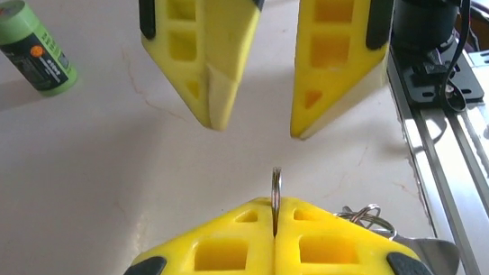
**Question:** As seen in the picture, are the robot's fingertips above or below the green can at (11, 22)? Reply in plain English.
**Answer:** The robot's fingertips appear below the green can at (11, 22) in the picture.

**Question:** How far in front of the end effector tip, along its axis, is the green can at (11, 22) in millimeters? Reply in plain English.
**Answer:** Estimated 283mm.

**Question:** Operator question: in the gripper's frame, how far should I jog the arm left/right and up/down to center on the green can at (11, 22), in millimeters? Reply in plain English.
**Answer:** It's 271mm to the left and 26mm down.

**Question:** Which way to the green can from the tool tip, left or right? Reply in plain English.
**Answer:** Left for the green can.

